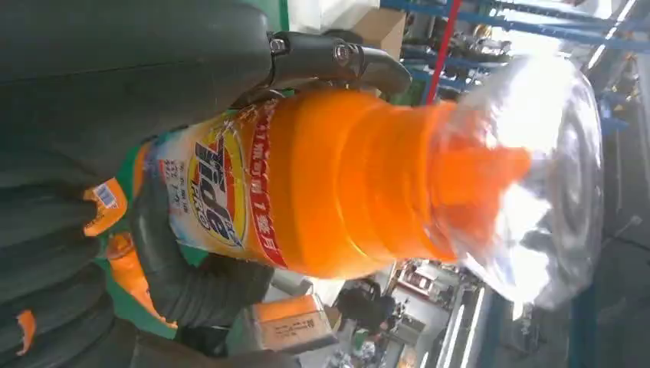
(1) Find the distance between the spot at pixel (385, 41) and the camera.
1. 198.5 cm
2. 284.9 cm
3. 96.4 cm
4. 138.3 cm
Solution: 3
